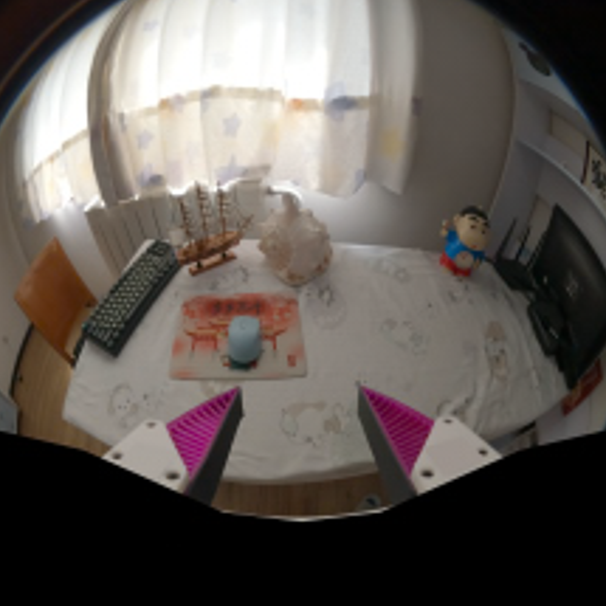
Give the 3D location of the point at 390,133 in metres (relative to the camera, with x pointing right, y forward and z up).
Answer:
(0.276, 0.602, 0.529)

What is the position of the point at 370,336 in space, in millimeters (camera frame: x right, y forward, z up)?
(140, 496, -70)

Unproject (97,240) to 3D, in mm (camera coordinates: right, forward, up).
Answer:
(-939, 791, 276)

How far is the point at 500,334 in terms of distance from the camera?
1.671 feet

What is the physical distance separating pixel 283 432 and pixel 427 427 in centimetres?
31.4

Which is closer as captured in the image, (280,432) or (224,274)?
(280,432)

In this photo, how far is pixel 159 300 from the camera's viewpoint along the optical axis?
51.1 cm

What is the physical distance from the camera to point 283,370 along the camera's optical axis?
431mm

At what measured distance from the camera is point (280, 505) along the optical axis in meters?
0.780

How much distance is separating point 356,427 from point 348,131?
2.272 ft

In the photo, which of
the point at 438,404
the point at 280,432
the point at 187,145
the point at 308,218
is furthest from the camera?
the point at 187,145

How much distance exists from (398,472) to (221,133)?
0.809 metres

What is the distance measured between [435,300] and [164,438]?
645 millimetres

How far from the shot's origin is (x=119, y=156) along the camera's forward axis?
1.689 ft

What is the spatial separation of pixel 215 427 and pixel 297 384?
32.4cm

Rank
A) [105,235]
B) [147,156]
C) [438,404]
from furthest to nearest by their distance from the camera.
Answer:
[105,235]
[147,156]
[438,404]

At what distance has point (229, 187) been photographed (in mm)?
723

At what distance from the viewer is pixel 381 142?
64.7 centimetres

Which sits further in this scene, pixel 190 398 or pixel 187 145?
pixel 187 145

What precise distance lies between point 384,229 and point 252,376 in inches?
30.88

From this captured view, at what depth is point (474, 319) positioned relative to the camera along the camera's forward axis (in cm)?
54.1

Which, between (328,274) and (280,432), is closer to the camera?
(280,432)

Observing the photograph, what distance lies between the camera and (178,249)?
0.519 meters
